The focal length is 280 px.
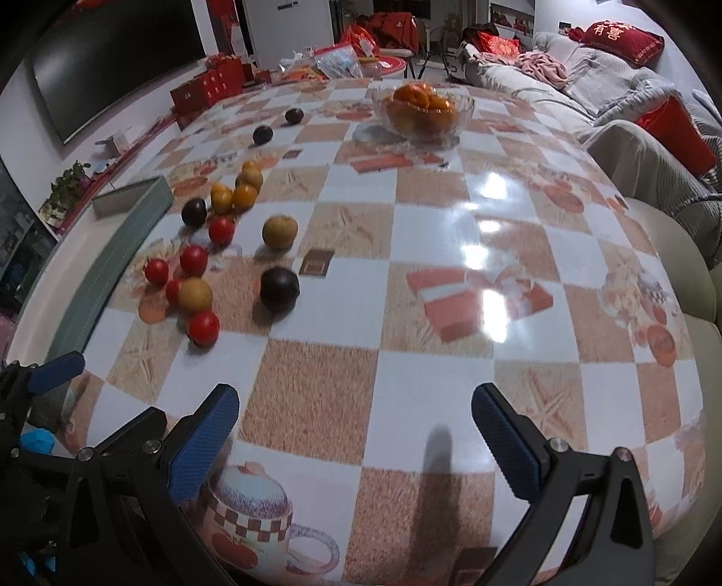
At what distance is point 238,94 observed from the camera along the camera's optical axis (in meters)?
1.847

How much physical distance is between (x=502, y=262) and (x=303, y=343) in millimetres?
146

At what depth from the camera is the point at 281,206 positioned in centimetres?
22.5

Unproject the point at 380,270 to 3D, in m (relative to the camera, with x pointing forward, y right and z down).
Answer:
(0.179, 0.017, -0.025)

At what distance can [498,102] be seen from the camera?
1.206 ft

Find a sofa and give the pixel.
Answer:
(632,149)

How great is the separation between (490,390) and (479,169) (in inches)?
9.37

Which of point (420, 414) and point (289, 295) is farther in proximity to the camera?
point (289, 295)

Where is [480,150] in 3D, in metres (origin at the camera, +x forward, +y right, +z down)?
(0.262, 0.147, -0.184)

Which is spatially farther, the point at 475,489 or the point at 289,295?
the point at 289,295

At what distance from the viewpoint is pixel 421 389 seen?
5.40 inches

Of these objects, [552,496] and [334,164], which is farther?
[334,164]

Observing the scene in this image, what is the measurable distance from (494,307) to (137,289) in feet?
0.936

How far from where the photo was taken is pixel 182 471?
6.0 centimetres

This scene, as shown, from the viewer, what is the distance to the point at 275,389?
0.469ft

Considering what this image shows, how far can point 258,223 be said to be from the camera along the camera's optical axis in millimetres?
216

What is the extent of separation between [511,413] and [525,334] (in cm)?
8.5

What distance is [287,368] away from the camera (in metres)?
0.150
